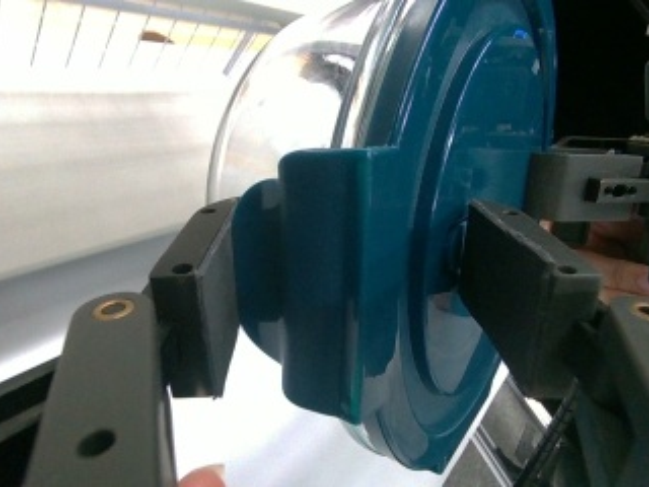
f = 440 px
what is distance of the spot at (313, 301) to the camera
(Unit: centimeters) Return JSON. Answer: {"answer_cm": 9.1}
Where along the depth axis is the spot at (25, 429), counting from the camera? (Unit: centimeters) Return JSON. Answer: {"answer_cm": 6.6}
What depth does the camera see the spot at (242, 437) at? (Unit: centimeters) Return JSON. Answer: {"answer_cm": 29.4}
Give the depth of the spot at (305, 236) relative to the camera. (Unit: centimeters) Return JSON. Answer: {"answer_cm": 8.9}
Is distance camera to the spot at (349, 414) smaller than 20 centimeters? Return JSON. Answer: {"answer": true}
